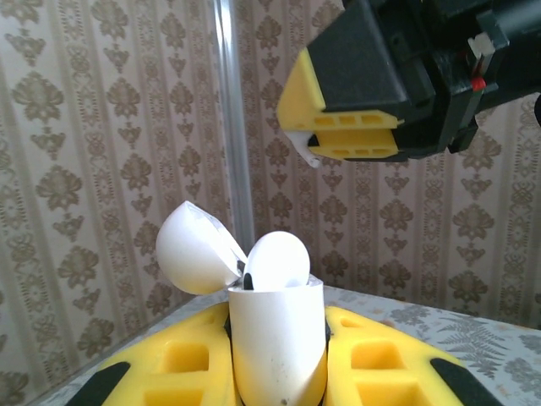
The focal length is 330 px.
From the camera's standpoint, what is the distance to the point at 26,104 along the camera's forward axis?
46.8 cm

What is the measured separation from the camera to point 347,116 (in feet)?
0.51

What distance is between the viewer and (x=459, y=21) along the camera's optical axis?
0.416 ft

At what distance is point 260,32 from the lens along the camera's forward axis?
75.0cm

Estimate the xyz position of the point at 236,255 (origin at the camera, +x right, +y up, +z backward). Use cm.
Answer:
(-0.8, -1.2, -7.4)

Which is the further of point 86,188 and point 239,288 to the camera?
point 86,188

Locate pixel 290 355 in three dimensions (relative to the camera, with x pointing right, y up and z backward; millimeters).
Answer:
(3, -29, -64)

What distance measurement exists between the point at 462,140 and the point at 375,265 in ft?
1.96

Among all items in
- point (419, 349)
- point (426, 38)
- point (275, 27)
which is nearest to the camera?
point (419, 349)

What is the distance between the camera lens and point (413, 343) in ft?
0.22

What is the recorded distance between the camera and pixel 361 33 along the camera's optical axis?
14.9 centimetres

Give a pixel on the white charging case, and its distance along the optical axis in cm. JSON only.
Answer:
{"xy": [277, 338], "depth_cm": 6.4}

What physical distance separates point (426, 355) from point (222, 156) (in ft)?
2.64

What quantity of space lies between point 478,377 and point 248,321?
0.54 meters

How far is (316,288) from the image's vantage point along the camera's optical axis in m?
0.07

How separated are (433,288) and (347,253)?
0.19 metres

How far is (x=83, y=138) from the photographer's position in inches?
21.23

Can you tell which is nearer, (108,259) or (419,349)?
(419,349)
